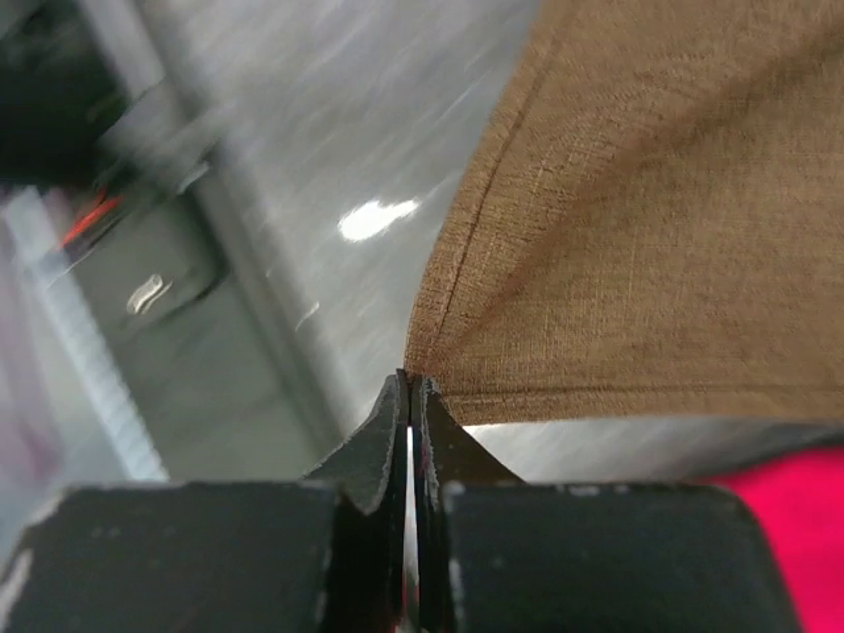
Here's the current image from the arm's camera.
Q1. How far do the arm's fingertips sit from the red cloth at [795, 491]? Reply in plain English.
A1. The distance separating the red cloth at [795, 491] from the fingertips is 5.1 in.

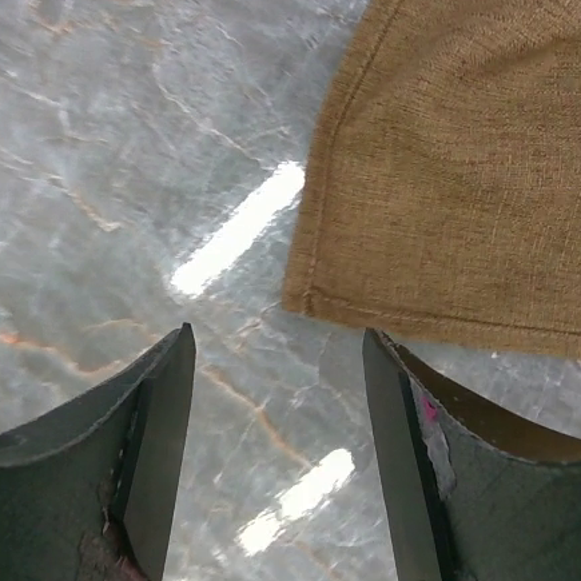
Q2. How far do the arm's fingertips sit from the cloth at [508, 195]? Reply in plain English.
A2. The distance separating the cloth at [508, 195] from the fingertips is 3.9 in.

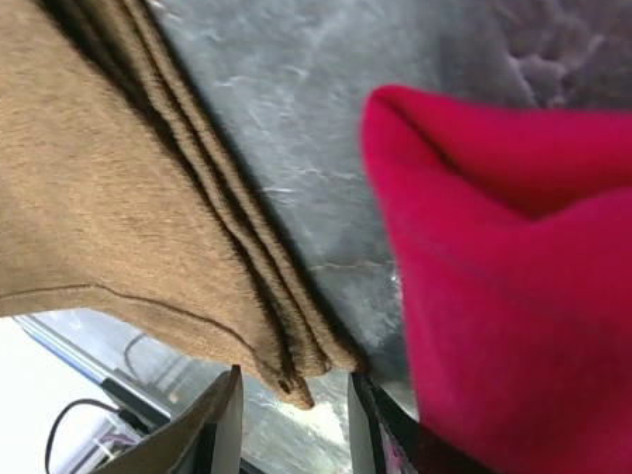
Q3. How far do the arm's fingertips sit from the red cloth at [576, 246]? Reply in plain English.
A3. The distance separating the red cloth at [576, 246] from the fingertips is 4.2 in.

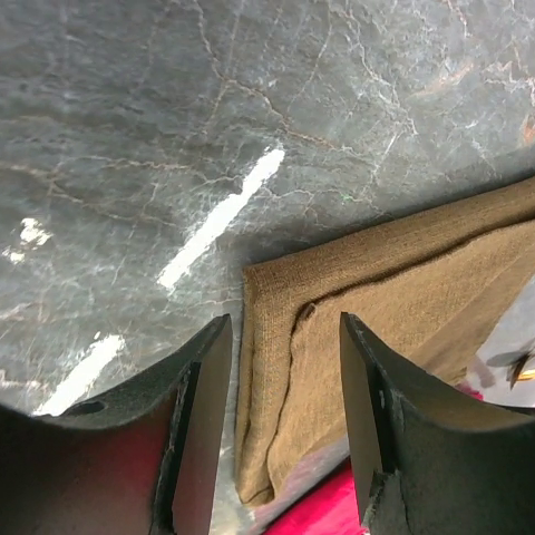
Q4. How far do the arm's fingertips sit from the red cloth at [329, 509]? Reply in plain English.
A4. The distance separating the red cloth at [329, 509] from the fingertips is 14.6 in.

